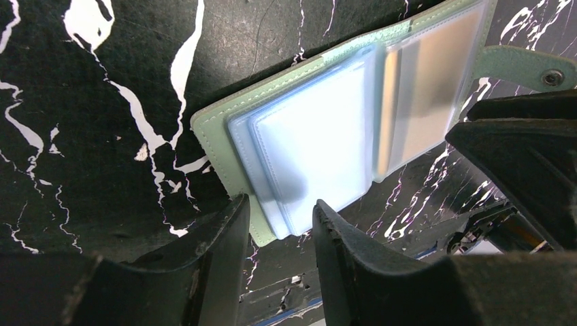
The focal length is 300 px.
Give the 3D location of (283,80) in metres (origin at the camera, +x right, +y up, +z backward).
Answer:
(0.000, 0.034, -0.115)

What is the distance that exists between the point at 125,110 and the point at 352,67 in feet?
0.293

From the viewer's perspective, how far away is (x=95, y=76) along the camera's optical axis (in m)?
0.087

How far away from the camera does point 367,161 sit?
0.565 ft

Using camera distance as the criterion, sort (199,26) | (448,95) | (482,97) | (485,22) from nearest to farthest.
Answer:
(199,26) → (485,22) → (448,95) → (482,97)

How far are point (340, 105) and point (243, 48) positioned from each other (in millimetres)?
52

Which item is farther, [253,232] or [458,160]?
[458,160]

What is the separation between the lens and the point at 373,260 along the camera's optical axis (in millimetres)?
69

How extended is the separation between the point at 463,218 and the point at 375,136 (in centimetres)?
29.9

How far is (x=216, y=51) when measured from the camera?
3.95 inches

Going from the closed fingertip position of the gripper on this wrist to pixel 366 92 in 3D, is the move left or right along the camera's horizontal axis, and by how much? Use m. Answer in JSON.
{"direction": "right", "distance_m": 0.041}

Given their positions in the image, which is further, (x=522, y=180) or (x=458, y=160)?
(x=458, y=160)

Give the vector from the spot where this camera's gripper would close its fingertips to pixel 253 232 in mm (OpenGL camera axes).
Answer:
(-14, -20, -17)

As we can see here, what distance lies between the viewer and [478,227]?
426 mm

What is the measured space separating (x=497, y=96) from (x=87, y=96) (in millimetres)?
258

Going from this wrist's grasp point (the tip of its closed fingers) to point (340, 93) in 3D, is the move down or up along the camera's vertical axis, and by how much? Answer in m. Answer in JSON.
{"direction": "up", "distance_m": 0.050}

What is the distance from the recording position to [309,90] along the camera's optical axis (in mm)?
121

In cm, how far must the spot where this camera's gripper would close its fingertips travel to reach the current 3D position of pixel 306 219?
3.4

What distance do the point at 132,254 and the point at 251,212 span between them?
6.0 cm

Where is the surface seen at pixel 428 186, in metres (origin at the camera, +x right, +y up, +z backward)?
(0.129, -0.018, -0.260)

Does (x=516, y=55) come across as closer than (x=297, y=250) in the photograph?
Yes

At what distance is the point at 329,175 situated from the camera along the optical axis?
161 millimetres

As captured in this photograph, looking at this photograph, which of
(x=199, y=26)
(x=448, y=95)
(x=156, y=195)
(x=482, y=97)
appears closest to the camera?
(x=199, y=26)

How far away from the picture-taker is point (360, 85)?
13.2 centimetres

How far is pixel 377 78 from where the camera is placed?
0.444 ft

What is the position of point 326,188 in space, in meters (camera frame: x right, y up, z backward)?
(0.024, -0.013, -0.167)

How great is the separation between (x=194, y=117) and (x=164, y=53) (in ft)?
0.080
